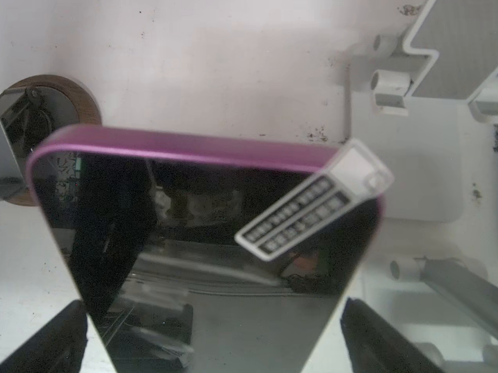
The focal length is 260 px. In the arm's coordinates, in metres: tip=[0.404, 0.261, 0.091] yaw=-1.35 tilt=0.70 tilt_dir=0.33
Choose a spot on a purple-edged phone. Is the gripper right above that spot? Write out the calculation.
Purple-edged phone: at (209, 317)
Where the gripper would land: (215, 312)
Offset right in the image: about 0.001 m
Offset up in the image: about 0.005 m
Image right, in the arm's axes = (cos(yaw), sin(yaw)) = (cos(-1.35), sin(-1.35)) = (0.219, -0.976)
Image up, in the arm's axes = (-sin(yaw), cos(yaw)) = (0.976, 0.219)
Move = offset right * image right + offset up * image up = 0.001 * (0.219, -0.976) + 0.005 * (0.976, 0.219) = (0.005, 0.000) m
Goal = tip + move = (0.404, 0.261) + (0.005, 0.000) = (0.409, 0.261) m
Length of the move = sqrt(0.005^2 + 0.000^2) = 0.005 m
Lined up (within 0.02 m)? 0.005 < 0.02, so yes
